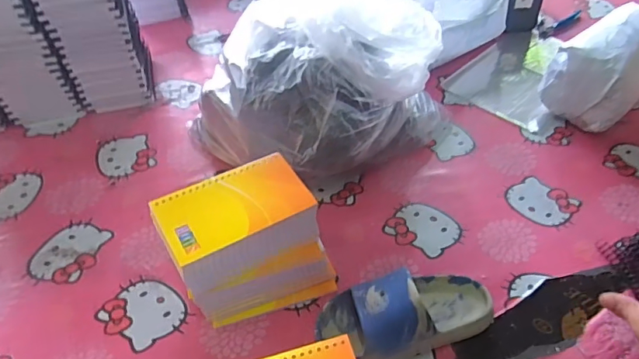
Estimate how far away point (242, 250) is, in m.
0.431
